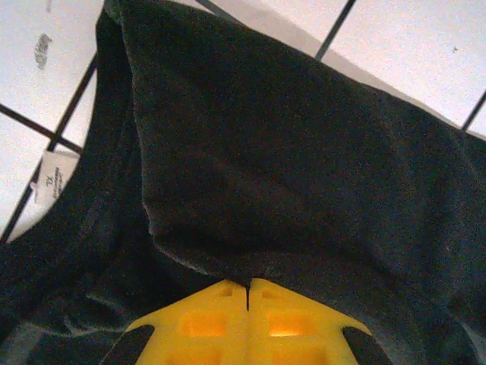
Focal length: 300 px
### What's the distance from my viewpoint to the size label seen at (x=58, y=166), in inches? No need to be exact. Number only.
6

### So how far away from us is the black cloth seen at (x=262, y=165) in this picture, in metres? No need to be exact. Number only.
0.15

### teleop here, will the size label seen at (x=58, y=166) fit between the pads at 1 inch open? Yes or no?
Yes.

